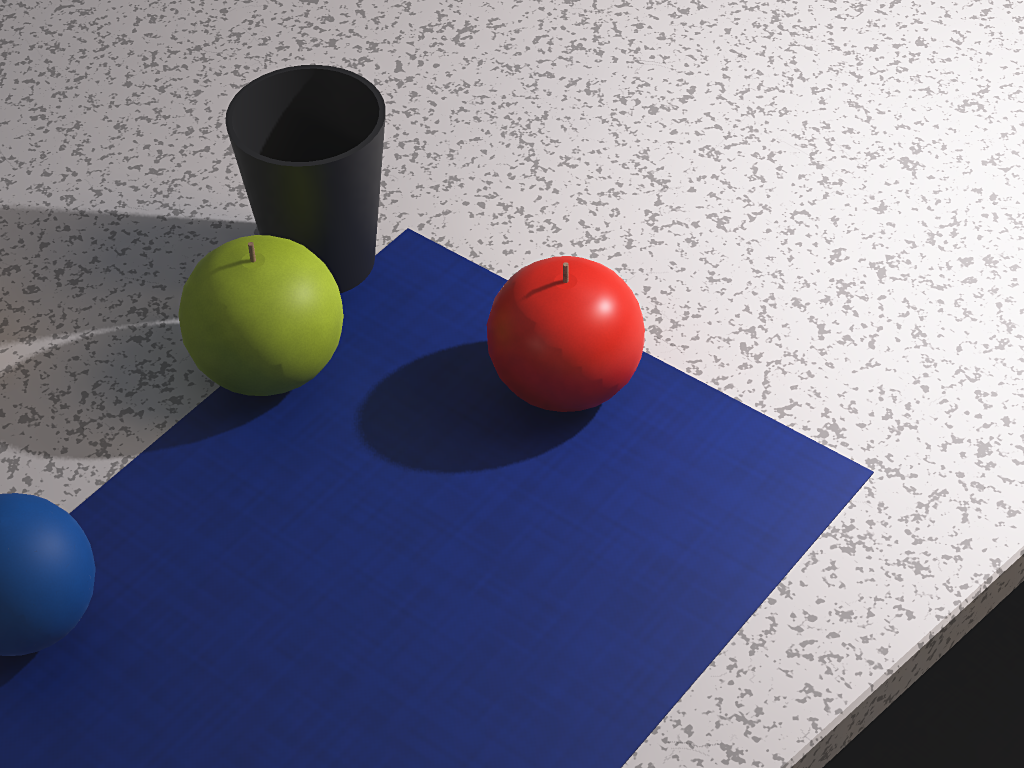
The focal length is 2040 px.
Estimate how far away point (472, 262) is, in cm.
101.4
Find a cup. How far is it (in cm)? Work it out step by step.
Pixel: (319, 190)
Endpoints: (240, 172), (380, 183)
Span in the image = √((380 - 240)² + (183 - 172)²) = 140 px
Actual span ≈ 6.6 cm
Depth = focal length · actual span / span in the image = 2040 · 6.6 / 140 = 96.2 cm
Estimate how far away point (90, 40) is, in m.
1.146
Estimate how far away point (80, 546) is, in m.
0.832
